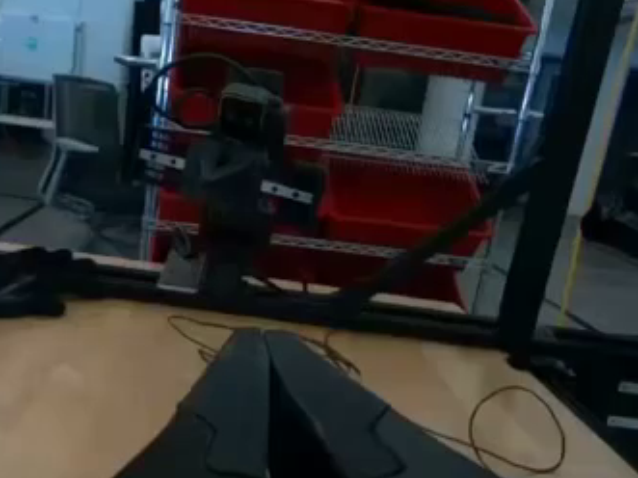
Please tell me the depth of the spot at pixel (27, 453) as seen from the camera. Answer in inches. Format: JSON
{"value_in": 16.1}
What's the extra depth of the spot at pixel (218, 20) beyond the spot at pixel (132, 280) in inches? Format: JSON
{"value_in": 41.6}
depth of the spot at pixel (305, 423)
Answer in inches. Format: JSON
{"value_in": 3.0}
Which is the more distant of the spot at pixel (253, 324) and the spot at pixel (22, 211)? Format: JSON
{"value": "spot at pixel (22, 211)"}
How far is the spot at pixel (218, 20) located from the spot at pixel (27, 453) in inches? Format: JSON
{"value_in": 64.0}
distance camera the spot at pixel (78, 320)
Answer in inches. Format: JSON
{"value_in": 25.8}
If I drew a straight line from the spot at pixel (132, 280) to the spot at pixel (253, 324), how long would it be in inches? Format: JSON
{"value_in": 6.6}
